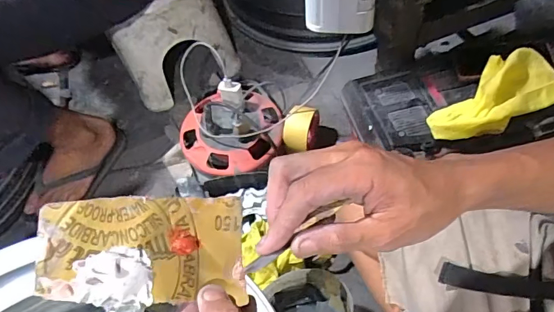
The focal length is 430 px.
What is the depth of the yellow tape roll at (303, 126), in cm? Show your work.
Opposite edges: (300, 105), (300, 152)
Actual size ≈ 9.5 cm
Apparent size = 152 - 105 = 47 px
Depth = focal length × actual size / apparent size = 430 × 9.5 / 47 = 86.9 cm
